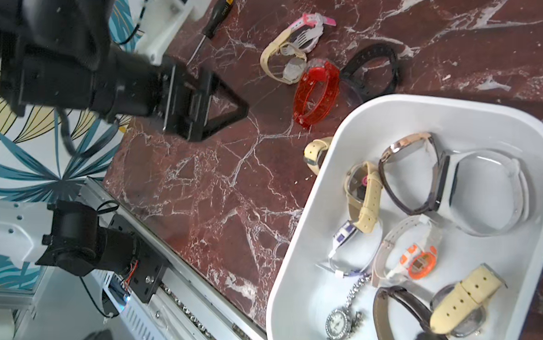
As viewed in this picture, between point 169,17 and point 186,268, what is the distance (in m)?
0.315

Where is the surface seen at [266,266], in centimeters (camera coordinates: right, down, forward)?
(-0.7, 10.9, 37.3)

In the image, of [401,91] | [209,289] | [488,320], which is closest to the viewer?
[488,320]

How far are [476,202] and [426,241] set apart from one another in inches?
2.17

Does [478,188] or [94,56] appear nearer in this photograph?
[94,56]

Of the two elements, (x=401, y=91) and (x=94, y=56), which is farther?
(x=401, y=91)

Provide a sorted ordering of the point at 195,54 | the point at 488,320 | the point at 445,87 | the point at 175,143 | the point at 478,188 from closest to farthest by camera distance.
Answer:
the point at 488,320 < the point at 478,188 < the point at 445,87 < the point at 175,143 < the point at 195,54

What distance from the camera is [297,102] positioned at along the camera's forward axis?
1.343 feet

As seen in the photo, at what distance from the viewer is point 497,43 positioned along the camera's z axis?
0.307 m

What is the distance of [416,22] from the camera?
14.28 inches

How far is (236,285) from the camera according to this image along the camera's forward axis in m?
0.389

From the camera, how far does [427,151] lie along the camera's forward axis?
29.6cm

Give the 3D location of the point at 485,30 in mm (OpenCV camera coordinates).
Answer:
(211, -129, 317)

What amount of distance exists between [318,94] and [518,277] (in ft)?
0.885

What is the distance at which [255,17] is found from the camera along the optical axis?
21.40 inches

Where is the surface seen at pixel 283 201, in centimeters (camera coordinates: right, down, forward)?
(1.4, 3.7, 39.0)

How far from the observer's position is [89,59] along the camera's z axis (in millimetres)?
225

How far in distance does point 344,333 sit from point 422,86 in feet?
0.807

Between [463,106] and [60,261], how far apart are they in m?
0.491

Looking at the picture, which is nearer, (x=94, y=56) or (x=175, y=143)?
(x=94, y=56)

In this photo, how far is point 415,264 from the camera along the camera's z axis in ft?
0.877

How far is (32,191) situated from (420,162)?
2.527ft

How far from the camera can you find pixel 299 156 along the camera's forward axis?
15.62 inches
